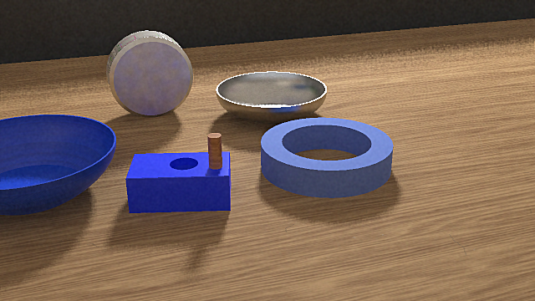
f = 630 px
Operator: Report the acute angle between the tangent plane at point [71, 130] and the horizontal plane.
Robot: approximately 62 degrees
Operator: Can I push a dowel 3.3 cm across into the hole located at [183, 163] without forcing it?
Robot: no
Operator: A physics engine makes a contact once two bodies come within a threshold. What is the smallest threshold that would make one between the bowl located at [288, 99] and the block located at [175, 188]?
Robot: approximately 10.5 cm
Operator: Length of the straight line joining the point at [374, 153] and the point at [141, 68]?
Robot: approximately 25.5 cm
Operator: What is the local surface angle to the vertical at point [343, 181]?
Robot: approximately 0 degrees
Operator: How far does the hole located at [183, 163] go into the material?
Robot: approximately 0.7 cm
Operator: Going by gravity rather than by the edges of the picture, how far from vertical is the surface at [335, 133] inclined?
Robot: approximately 0 degrees
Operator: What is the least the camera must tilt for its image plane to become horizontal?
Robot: approximately 66 degrees
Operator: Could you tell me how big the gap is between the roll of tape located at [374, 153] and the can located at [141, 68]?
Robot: approximately 12.8 cm
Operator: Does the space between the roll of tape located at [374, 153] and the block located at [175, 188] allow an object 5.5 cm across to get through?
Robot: no
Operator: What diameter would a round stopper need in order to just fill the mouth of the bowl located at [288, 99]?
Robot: approximately 11.1 cm
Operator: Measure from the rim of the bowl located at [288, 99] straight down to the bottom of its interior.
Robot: approximately 2.7 cm
